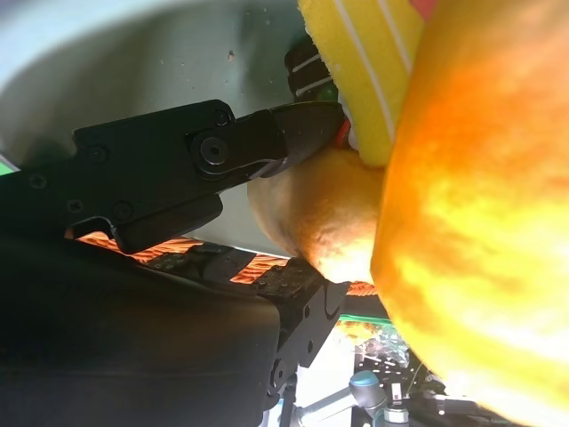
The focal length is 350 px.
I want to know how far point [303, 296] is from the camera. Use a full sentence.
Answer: Looking through the camera, point [303, 296] is about 10 centimeters away.
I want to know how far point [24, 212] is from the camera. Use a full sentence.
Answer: Looking through the camera, point [24, 212] is about 6 centimeters away.
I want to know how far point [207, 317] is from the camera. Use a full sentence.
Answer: Looking through the camera, point [207, 317] is about 7 centimeters away.
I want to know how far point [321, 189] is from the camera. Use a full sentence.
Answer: Looking through the camera, point [321, 189] is about 10 centimeters away.
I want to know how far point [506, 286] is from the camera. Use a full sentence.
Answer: Looking through the camera, point [506, 286] is about 6 centimeters away.
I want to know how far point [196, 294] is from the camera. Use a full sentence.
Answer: Looking through the camera, point [196, 294] is about 7 centimeters away.
